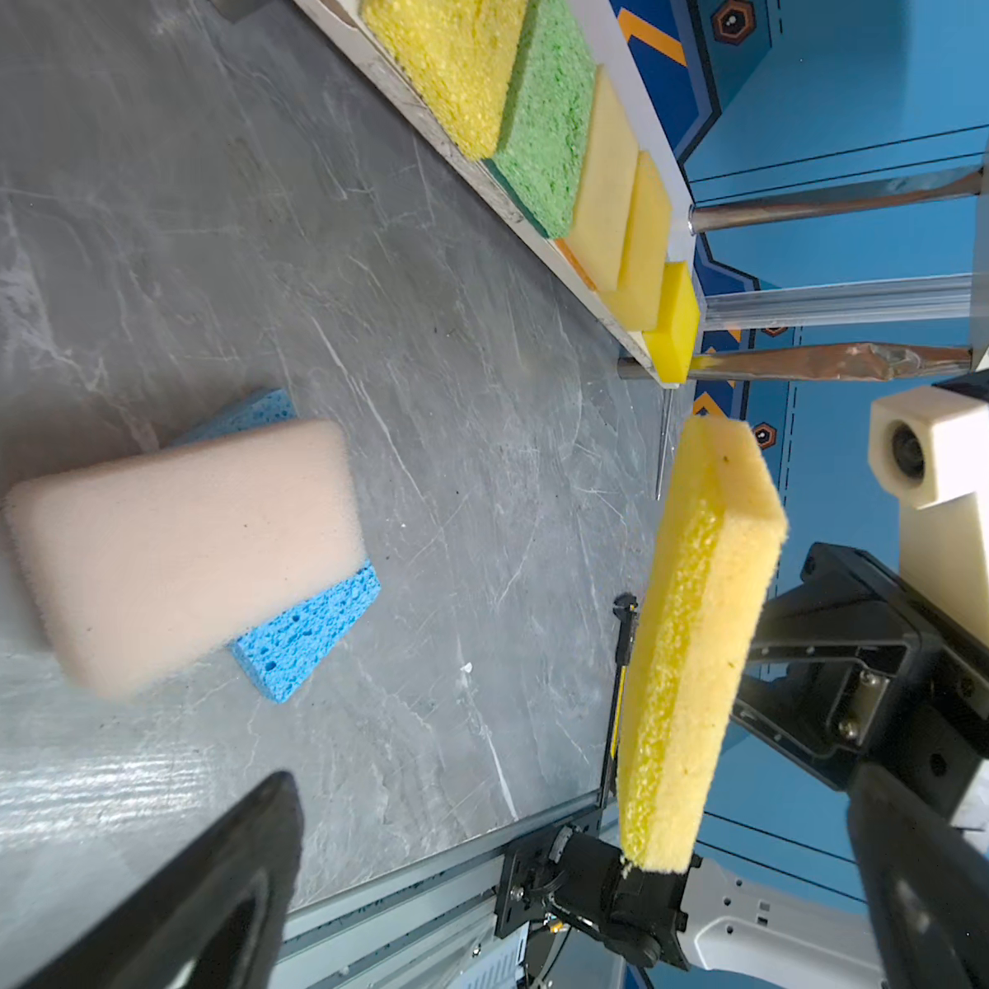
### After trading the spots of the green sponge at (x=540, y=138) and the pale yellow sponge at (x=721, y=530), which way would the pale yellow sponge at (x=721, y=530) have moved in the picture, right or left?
left

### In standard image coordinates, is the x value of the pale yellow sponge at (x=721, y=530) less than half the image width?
no

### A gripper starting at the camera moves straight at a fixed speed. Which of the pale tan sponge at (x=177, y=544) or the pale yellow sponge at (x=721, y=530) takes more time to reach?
the pale tan sponge

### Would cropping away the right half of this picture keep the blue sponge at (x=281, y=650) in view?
yes

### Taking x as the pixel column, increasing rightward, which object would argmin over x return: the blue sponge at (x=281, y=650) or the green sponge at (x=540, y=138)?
the blue sponge

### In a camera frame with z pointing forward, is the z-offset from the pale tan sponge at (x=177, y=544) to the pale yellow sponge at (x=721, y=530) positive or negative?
negative

